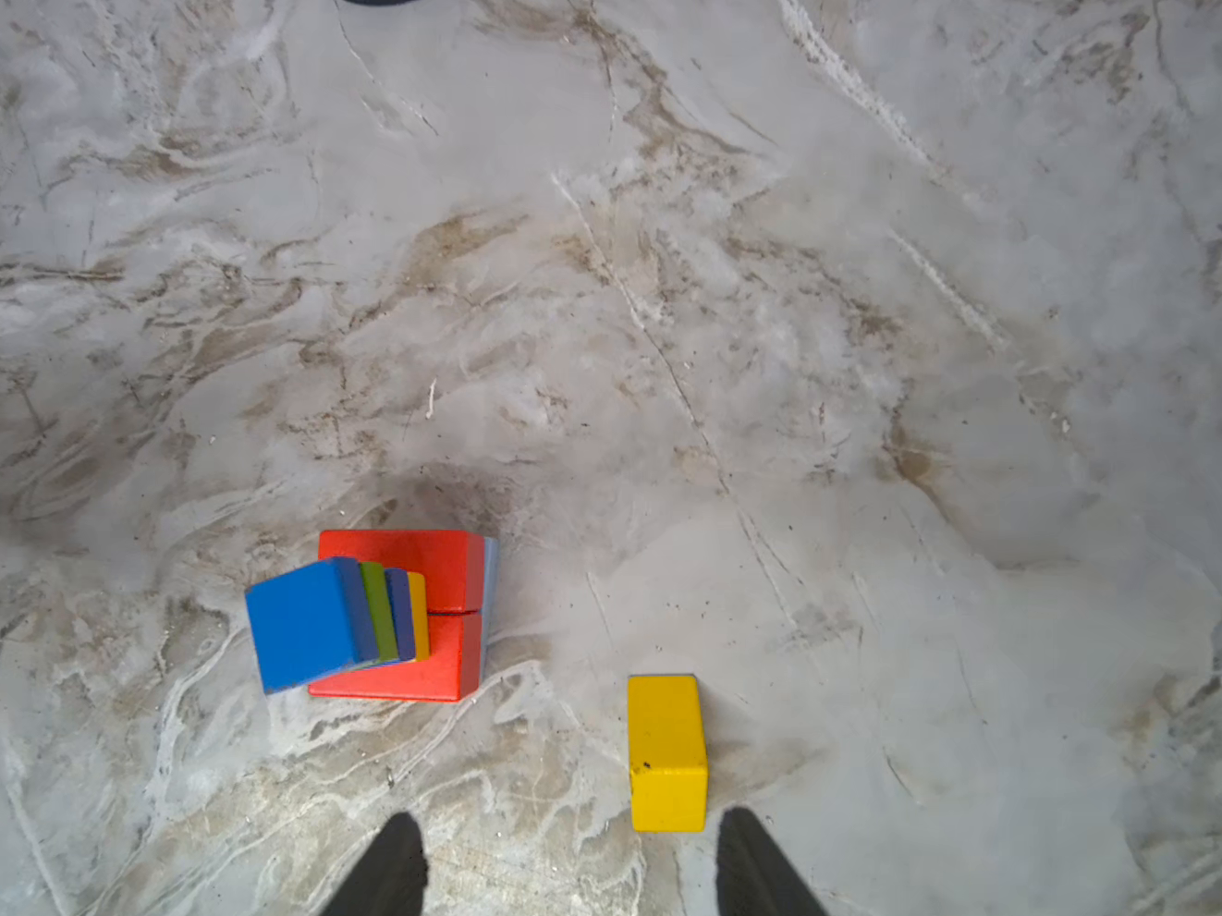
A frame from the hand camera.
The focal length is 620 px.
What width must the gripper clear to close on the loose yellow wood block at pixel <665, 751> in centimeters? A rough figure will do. Width-wise, the loose yellow wood block at pixel <665, 751> comes in at 3cm.
